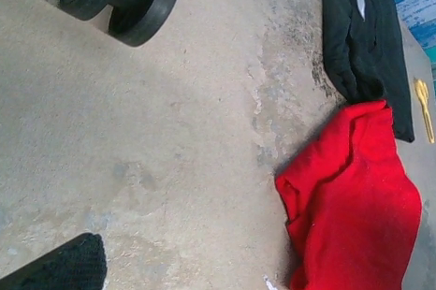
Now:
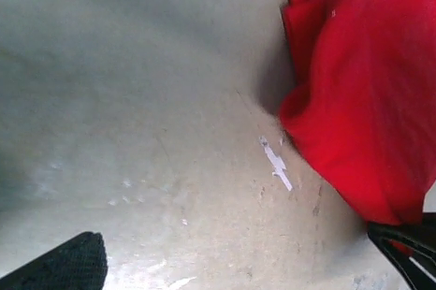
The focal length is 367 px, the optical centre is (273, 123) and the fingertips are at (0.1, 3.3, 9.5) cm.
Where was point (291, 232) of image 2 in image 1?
out of view
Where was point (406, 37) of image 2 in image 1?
[358, 209]
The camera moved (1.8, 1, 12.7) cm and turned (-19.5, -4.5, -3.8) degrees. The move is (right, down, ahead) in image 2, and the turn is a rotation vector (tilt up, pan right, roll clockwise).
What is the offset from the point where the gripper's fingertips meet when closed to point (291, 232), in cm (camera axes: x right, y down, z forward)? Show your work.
Same point in image 1: out of view, so can't triangulate
Depth by eye: about 20.2 cm
Right of the camera = (x - centre x) * depth / focal length = (291 - 273) * 20.2 / 367 = 1.0 cm
Down from the camera = (y - centre y) * depth / focal length = (232 - 123) * 20.2 / 367 = 6.0 cm
From the fingertips = (right, down, depth) - fingertips = (1.0, 6.0, 20.2) - (0.1, 3.3, 9.5) = (0.9, 2.7, 10.7) cm
Is that point where the fingertips would close? no
